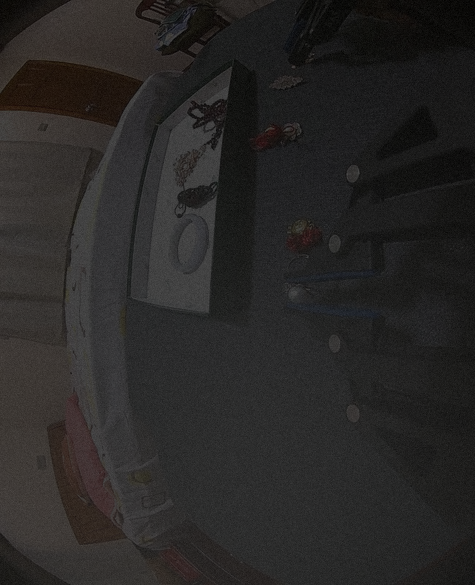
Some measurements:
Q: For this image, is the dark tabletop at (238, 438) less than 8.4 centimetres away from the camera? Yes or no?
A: no
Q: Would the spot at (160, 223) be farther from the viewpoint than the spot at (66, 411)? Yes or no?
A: no
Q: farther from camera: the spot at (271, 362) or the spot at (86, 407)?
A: spot at (86, 407)
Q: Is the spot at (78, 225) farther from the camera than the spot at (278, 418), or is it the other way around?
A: spot at (78, 225)
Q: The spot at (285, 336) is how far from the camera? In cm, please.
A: 16.4
